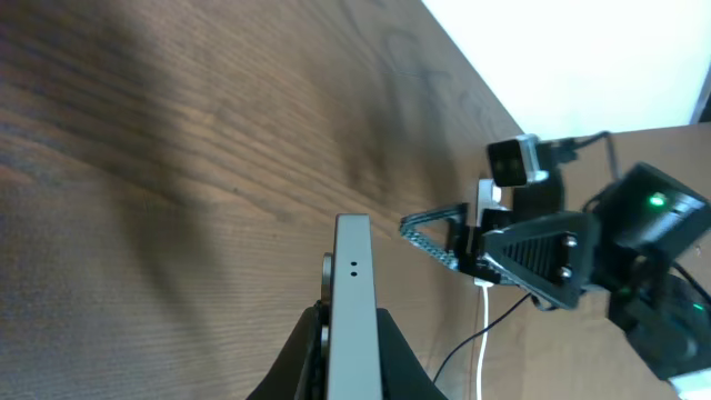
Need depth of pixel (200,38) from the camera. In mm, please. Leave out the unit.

258

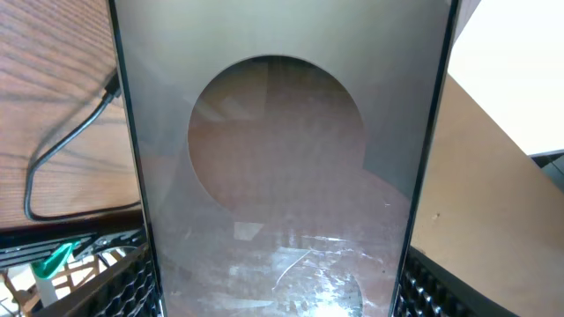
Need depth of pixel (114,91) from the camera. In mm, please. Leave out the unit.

218

